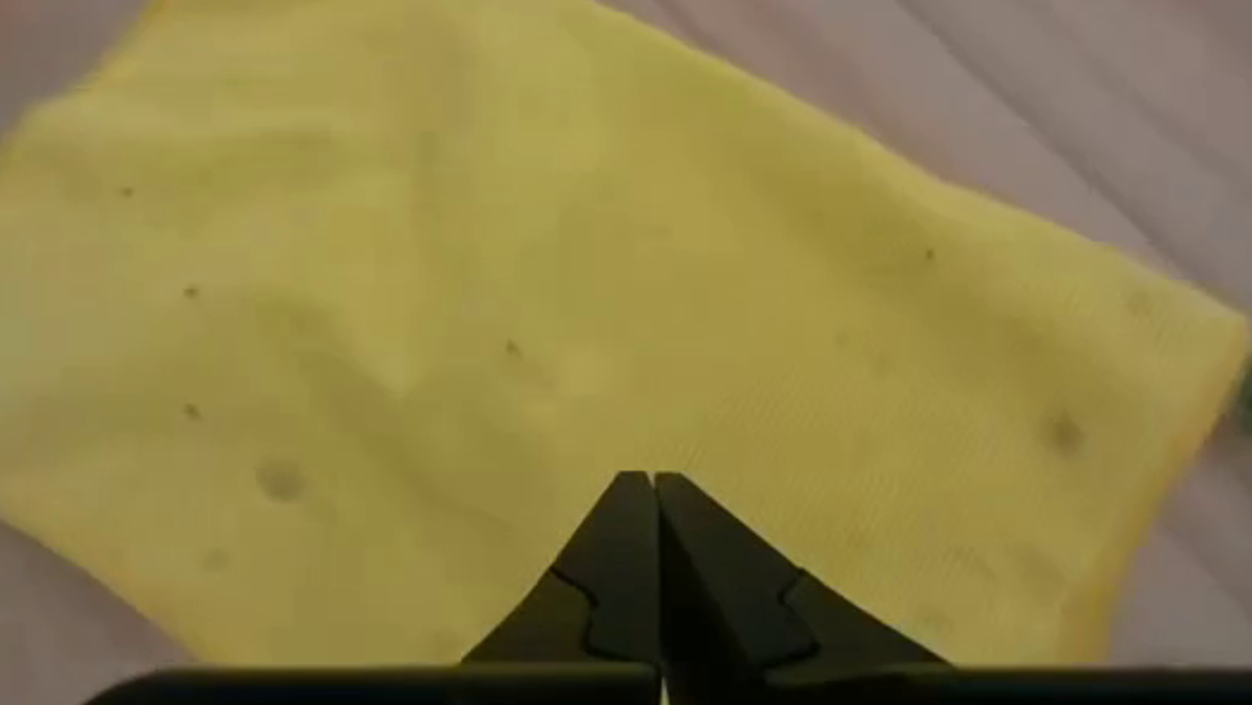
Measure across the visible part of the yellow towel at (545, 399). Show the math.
True size ≈ 29.2 cm
Edges: (8, 141), (1080, 657)
Apparent size = √((1080 - 8)² + (657 - 141)²) = 1190 px
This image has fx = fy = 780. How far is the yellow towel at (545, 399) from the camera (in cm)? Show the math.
Depth = focal length × true size / apparent size = 780 × 29.2 / 1190 = 19.1 cm
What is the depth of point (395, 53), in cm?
20.9
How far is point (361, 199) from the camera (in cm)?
19.9
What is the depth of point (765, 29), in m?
0.224
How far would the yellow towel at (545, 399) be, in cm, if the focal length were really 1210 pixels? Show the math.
Depth = focal length × true size / apparent size = 1210 × 29.2 / 1190 = 29.7 cm
